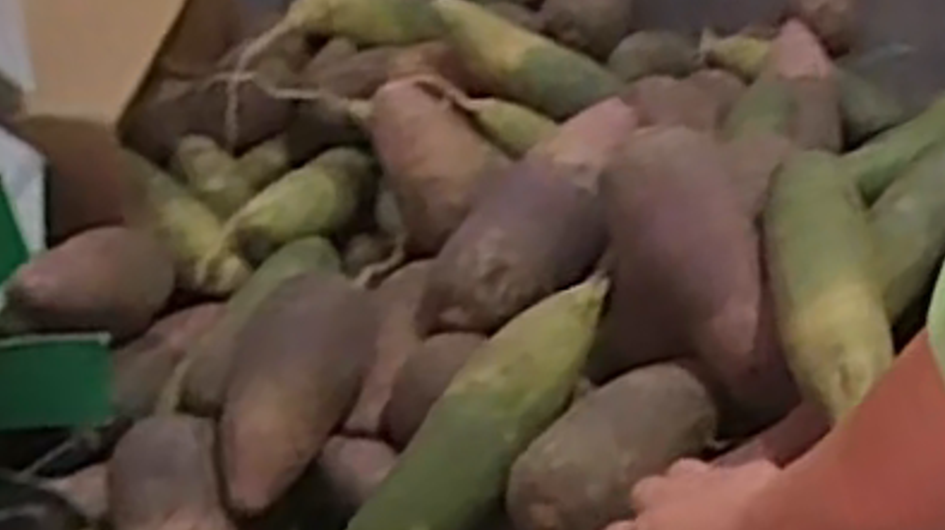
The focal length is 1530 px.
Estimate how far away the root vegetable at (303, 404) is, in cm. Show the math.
Edge pixels: (339, 272), (234, 514)
Actual size ≈ 14.9 cm
Size in the image = √((339 − 234)² + (514 − 272)²) = 264 px
Depth = focal length × actual size / size in the image = 1530 × 14.9 / 264 = 86.4 cm
